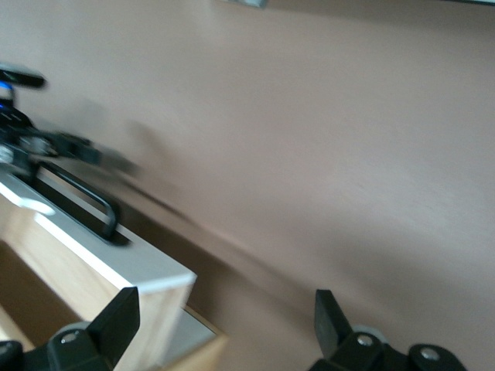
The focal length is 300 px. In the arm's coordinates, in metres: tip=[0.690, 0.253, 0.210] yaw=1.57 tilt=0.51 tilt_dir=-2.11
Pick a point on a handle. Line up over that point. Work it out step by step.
Handle: pixel (112, 209)
Where the gripper would land: (314, 258)
Gap right in the image ~ -0.172 m
Gap up in the image ~ 0.058 m
Image right, in the arm's axes = (cos(yaw), sin(yaw)) = (cos(1.57), sin(1.57)) = (0.001, 1.000)
Image up, in the arm's axes = (-sin(yaw), cos(yaw)) = (-1.000, 0.001)
Move = gap right * image right + gap up * image up = -0.172 * (0.001, 1.000) + 0.058 * (-1.000, 0.001) = (-0.058, -0.172) m
Target = tip + move = (0.690, 0.253) + (-0.058, -0.172) = (0.632, 0.081) m
Distance to move = sqrt((-0.058)**2 + (-0.172)**2) = 0.182 m
Lined up before the move (within 0.02 m)? 0.182 >= 0.02, so no
